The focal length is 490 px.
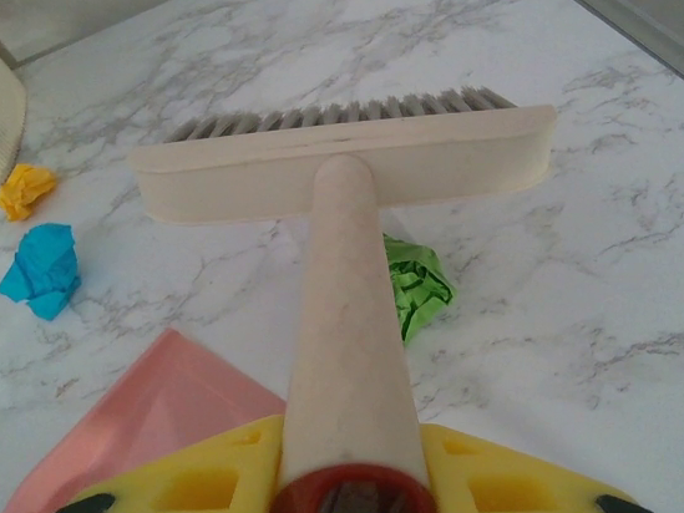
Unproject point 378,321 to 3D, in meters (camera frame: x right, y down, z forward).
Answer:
(0.007, 0.013, 0.094)

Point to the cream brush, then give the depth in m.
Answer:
[343,178], 0.147 m

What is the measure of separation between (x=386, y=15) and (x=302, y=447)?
16.02 inches

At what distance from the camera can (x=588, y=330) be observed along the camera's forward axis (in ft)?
0.759

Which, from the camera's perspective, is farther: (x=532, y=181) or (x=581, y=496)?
(x=532, y=181)

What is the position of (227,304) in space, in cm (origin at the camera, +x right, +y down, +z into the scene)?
(-6.7, 2.8, 29.0)

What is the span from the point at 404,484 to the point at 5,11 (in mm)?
610

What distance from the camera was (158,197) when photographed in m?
0.174

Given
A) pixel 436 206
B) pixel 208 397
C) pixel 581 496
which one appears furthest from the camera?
pixel 436 206

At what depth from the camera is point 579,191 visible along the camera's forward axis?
0.896 feet

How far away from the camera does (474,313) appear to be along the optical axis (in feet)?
0.821

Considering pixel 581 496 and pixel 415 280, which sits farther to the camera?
pixel 415 280

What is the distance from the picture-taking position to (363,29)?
405mm

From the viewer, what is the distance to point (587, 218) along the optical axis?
10.34 inches

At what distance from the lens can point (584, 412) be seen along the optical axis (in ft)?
0.698

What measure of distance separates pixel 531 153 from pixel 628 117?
0.574 ft

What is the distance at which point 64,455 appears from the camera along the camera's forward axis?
264 mm

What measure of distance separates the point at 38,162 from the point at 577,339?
1.401 feet
